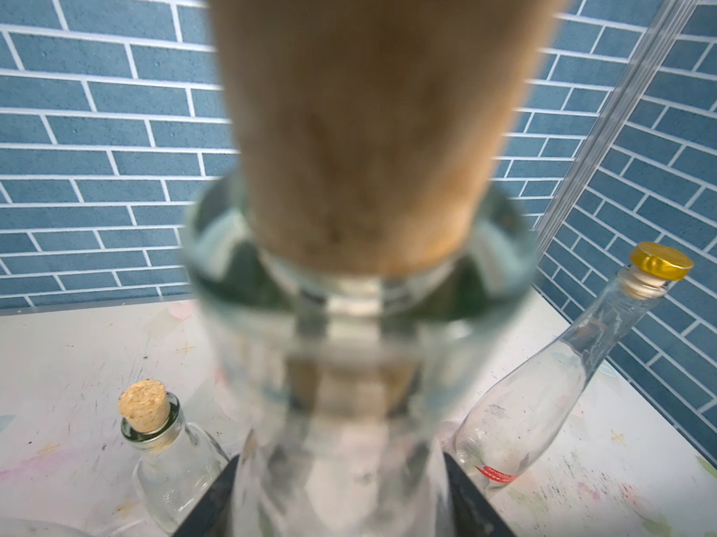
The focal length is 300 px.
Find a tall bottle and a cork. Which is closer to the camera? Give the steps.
Tall bottle: pixel (514, 421), depth: about 29.2 cm
Cork: pixel (144, 404), depth: about 16.6 cm
Depths: 16.6 < 29.2
Closer: cork
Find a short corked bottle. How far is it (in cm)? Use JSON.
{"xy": [184, 459], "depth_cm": 19.6}
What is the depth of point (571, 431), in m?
0.481
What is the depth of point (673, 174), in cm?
50.9
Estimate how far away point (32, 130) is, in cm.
39.9
